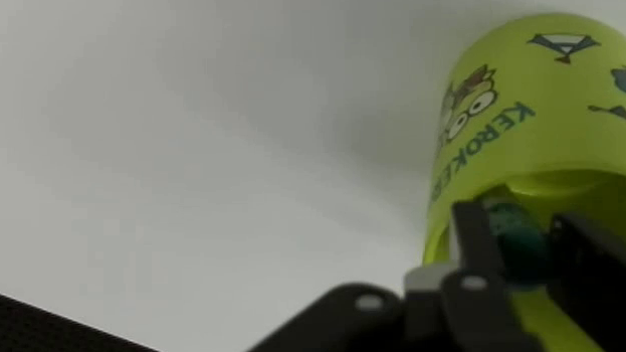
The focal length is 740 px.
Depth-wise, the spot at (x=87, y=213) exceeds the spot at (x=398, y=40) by 8.8 cm.
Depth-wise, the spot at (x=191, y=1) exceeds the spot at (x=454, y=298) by 16.2 cm.
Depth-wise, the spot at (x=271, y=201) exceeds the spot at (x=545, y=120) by 13.9 cm.
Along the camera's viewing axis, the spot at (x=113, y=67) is 31.0 cm out.
